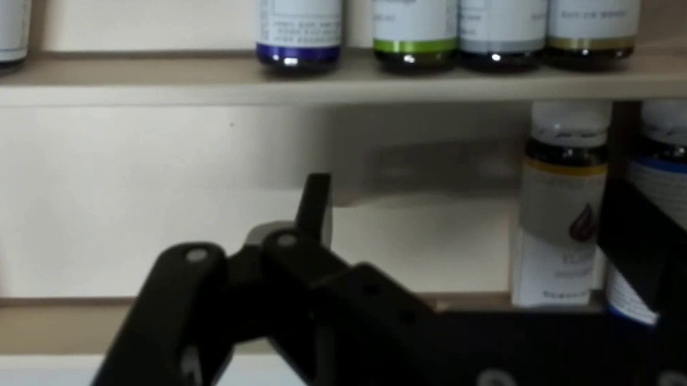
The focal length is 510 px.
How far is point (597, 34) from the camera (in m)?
0.134
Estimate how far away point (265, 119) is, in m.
0.163
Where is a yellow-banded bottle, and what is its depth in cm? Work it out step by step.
Position in the image: (560, 254)
Edge pixels: (519, 199), (599, 208)
Size in pixels = √((599 - 519)² + (208 - 199)²) = 81 px
Real size ≈ 2.3 cm
Depth = focal length × real size / size in pixels = 510 × 2.3 / 81 = 14.5 cm
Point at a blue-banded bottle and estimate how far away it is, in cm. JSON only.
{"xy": [682, 185], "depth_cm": 14.6}
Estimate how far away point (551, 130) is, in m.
0.146
